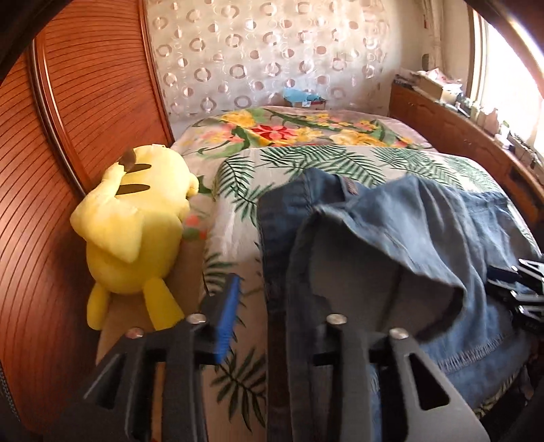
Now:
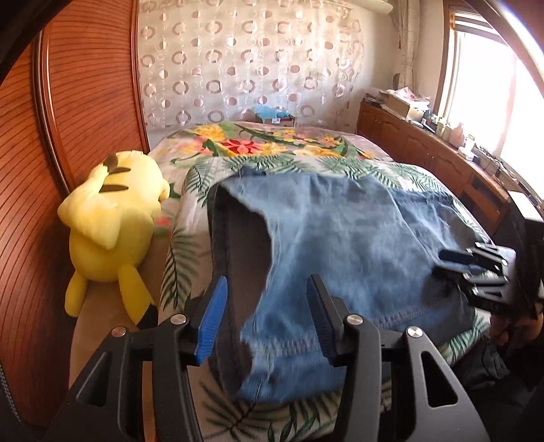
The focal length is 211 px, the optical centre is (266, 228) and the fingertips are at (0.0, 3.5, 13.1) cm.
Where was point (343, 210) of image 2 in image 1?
[424, 222]
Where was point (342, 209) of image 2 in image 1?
[424, 220]
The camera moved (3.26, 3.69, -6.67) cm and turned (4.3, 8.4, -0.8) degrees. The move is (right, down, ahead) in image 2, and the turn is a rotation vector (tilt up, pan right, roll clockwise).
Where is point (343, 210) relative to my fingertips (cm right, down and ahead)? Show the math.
Match in image 1: (424, 222)
Lens distortion: too large to triangulate
Depth by eye: about 24.3 cm
Right of the camera: about 9.3 cm
Down from the camera: about -2.2 cm
Offset = (right, down, depth) - fingertips = (9.3, -2.2, 24.3) - (0.0, 3.5, 13.1) = (9.3, -5.7, 11.2) cm
Between the fingers? no
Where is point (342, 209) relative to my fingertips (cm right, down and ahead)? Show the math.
Match in image 1: (424, 220)
Lens distortion: too large to triangulate
Depth by eye: about 24.4 cm
Right of the camera: about 9.3 cm
Down from the camera: about -2.4 cm
Offset = (right, down, depth) - fingertips = (9.3, -2.4, 24.4) - (0.0, 3.5, 13.1) = (9.3, -5.9, 11.3) cm
Between the fingers? no
